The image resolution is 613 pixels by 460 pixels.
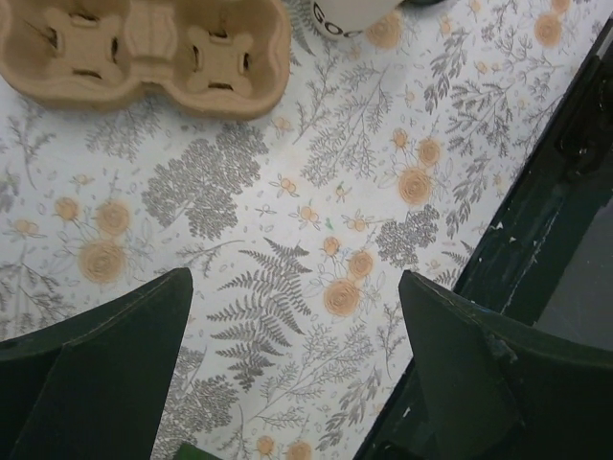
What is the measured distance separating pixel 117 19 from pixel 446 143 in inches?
13.63

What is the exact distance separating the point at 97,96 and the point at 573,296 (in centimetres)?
57.9

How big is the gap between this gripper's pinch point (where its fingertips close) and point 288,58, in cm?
22.5

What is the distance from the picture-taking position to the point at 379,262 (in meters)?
0.412

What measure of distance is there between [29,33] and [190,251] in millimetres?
209

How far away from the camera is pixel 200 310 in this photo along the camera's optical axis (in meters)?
0.367

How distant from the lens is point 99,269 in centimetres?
34.3

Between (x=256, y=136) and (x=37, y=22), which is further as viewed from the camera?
(x=256, y=136)

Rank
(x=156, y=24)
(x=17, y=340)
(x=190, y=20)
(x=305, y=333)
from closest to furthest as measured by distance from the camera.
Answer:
(x=17, y=340) < (x=156, y=24) < (x=190, y=20) < (x=305, y=333)

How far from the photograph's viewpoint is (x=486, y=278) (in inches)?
17.72

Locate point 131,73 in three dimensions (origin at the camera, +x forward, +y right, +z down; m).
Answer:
(0.284, -0.128, -0.122)

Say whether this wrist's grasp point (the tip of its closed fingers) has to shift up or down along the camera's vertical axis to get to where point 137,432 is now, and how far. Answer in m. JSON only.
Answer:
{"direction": "down", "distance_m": 0.037}

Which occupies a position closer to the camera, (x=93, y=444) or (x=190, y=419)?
(x=93, y=444)

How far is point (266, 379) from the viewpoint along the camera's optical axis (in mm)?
388

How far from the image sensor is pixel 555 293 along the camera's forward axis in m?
0.477

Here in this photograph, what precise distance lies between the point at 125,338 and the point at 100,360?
0.012 metres

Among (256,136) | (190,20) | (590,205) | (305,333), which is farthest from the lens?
(590,205)

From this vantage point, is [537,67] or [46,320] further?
[537,67]

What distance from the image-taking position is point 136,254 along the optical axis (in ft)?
1.148

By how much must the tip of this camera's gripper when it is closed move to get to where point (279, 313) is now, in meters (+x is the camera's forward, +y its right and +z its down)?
(0.238, -0.019, 0.065)

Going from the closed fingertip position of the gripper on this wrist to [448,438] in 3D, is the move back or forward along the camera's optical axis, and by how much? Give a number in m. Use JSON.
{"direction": "back", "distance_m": 0.046}

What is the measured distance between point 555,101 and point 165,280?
0.522m

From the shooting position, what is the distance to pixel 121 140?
1.118 ft

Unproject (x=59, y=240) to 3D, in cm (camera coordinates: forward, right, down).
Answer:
(33.3, -21.4, 0.6)

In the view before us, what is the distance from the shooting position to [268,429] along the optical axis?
1.287 feet

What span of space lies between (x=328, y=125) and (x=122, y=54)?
0.196 meters

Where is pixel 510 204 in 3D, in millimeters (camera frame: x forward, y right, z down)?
(453, 257, -35)
